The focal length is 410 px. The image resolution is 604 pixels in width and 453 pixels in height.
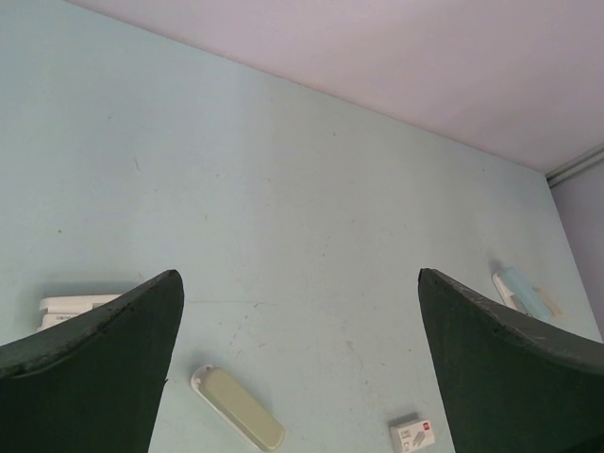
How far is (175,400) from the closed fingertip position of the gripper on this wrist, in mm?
334

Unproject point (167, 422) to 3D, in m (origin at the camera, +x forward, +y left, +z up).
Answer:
(0.402, 0.134, -0.195)

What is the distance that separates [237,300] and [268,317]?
4.4 cm

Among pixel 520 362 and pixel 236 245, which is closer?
pixel 520 362

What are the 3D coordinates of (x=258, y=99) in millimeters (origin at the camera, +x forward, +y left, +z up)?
(639, 69, 200)

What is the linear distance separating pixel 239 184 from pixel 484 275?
46.2cm

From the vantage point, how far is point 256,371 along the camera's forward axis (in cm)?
46.3

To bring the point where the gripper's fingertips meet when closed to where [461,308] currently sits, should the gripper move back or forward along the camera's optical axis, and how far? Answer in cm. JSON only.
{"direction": "back", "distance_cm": 4.1}

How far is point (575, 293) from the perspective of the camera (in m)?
0.82

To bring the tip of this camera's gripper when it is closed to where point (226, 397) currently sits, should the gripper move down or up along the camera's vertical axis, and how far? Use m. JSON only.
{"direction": "down", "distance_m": 0.153}

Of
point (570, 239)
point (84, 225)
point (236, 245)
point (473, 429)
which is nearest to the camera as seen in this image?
point (473, 429)

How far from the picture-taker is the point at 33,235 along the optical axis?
41.7cm

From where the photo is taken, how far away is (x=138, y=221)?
0.47 meters

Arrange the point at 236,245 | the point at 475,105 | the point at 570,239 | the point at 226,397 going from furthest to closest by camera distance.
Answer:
1. the point at 570,239
2. the point at 475,105
3. the point at 236,245
4. the point at 226,397

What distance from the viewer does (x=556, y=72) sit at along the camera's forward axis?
696 mm

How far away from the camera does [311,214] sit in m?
0.59

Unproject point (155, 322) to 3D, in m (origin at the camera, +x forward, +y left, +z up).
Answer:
(0.120, 0.044, -0.028)

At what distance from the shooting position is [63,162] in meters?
0.46

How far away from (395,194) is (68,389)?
65.6cm

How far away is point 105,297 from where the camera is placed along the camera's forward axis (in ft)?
1.32

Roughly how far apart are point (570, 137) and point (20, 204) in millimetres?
986

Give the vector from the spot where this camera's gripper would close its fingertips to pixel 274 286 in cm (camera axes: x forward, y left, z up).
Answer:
(36.9, 3.5, -5.8)

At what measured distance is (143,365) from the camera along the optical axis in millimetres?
112

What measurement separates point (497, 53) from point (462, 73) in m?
0.06

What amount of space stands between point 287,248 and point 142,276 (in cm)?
18.9

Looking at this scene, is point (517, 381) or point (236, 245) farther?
point (236, 245)

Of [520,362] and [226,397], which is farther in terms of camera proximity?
[226,397]
